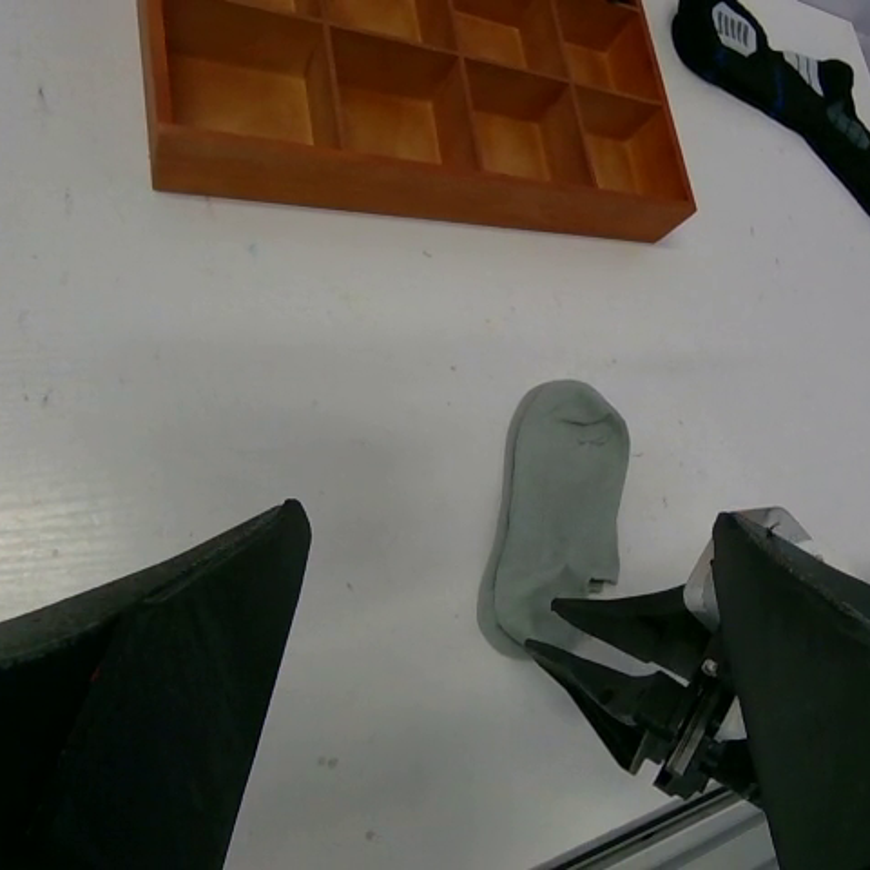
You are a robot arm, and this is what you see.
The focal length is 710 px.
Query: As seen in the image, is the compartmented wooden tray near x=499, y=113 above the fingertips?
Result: Yes.
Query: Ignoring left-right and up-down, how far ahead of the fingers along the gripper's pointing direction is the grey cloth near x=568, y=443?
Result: 206 millimeters.
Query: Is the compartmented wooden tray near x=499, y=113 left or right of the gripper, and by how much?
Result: 25 millimeters to the left.
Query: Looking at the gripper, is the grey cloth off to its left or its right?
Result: Right.
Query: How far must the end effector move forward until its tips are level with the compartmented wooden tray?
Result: 410 millimeters.
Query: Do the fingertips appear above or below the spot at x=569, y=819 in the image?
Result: Above.
